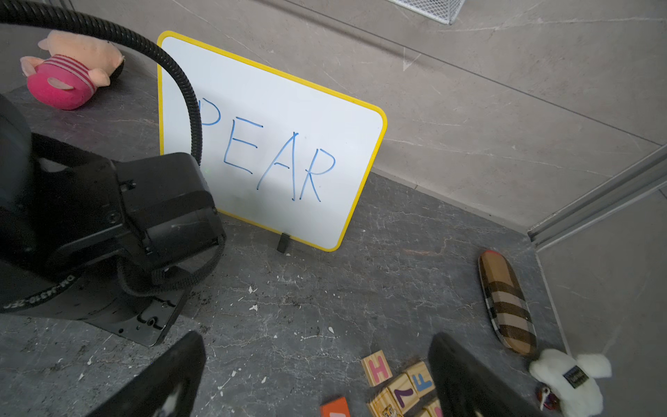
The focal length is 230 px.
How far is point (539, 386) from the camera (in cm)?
34.7
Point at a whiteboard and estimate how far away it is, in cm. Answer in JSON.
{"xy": [267, 145], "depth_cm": 32.0}
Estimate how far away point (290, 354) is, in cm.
30.2
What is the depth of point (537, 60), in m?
0.364
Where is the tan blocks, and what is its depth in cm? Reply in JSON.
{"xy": [396, 386], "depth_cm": 29.5}
